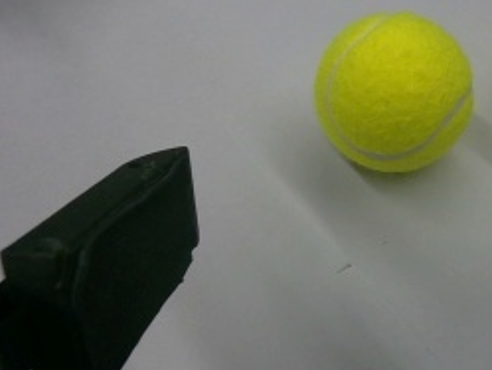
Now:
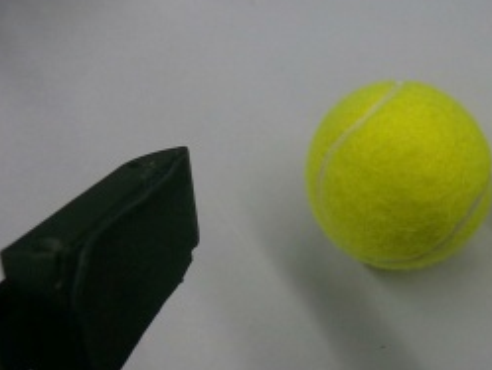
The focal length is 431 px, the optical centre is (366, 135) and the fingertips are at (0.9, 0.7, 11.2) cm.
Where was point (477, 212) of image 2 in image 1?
[461, 111]
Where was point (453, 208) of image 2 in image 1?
[441, 101]
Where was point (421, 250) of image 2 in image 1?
[416, 140]
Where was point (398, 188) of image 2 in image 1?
[395, 82]
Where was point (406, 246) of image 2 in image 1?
[403, 135]
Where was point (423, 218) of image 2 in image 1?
[417, 108]
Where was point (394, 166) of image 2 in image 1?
[391, 65]
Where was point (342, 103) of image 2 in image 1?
[347, 27]
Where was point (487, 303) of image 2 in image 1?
[471, 206]
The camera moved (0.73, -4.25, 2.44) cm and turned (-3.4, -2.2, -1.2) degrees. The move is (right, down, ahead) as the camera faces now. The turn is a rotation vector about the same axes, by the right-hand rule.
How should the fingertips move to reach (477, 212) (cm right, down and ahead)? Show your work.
In image 1: (461, 111)
Lens distortion: small
Corrected for the turn = (461, 111) rotated by (3.4, 2.2, 1.2) degrees = (480, 87)
Disparity in y = 87 - 212 = -125 px
Pixels from centre = 87 - 135 = -48 px
Depth = (focal length · move down - pixels from centre · move ahead) / disparity = (431 · (-4.25) - (-48) · 2.44) / (-125) = (-1831.75 - (-117.12)) / (-125) = -1714.63 / (-125) = 13.7 cm
Right of the camera = (x - centre x) · depth / focal length = (477 - 366) · 13.7 / 431 = 3.5 cm
Down from the camera = (y - centre y) · depth / focal length = (212 - 135) · 13.7 / 431 = 2.4 cm
Offset = (right, down, depth) - fingertips = (3.5, 2.4, 13.7) - (0.9, 0.7, 11.2) = (2.6, 1.7, 2.5) cm
Between the fingers? no
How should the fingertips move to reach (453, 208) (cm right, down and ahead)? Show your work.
In image 1: (441, 101)
Lens distortion: small
Corrected for the turn = (441, 101) rotated by (3.4, 2.2, 1.2) degrees = (460, 77)
Disparity in y = 77 - 208 = -131 px
Pixels from centre = 77 - 135 = -58 px
Depth = (focal length · move down - pixels from centre · move ahead) / disparity = (431 · (-4.25) - (-58) · 2.44) / (-131) = (-1831.75 - (-141.52)) / (-131) = -1690.23 / (-131) = 12.9 cm
Right of the camera = (x - centre x) · depth / focal length = (453 - 366) · 12.9 / 431 = 2.6 cm
Down from the camera = (y - centre y) · depth / focal length = (208 - 135) · 12.9 / 431 = 2.2 cm
Offset = (right, down, depth) - fingertips = (2.6, 2.2, 12.9) - (0.9, 0.7, 11.2) = (1.7, 1.5, 1.7) cm
Between the fingers? no
